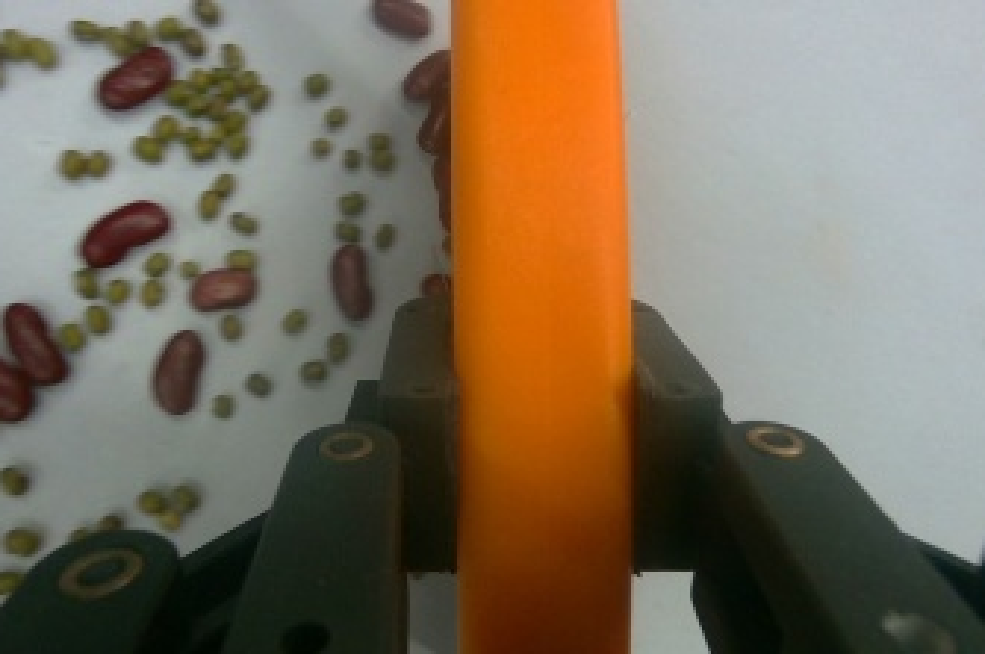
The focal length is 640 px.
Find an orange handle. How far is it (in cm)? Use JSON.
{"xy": [544, 222], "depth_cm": 6.7}
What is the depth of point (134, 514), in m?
0.122
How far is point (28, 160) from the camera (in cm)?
12.1
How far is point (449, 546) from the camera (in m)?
0.069
